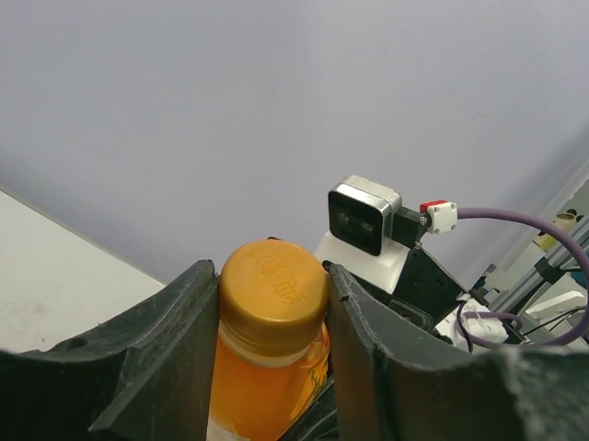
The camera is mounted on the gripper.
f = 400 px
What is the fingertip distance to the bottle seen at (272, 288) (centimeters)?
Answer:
1.6 centimeters
